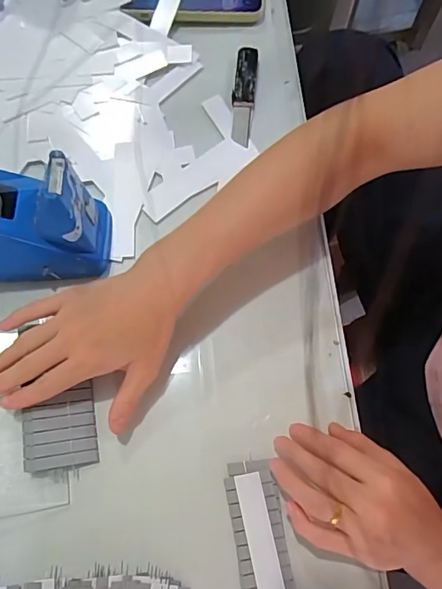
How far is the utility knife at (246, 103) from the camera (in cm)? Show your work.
Edges: (250, 47), (237, 143)
Physical size across the line of sight ≈ 10.0 cm
Size in pixels = √((250 − 237)² + (143 − 47)²) = 97 px
Focal length ≈ 450 px
Depth = focal length × physical size ÷ size in pixels = 450 × 10.0 ÷ 97 = 46.4 cm
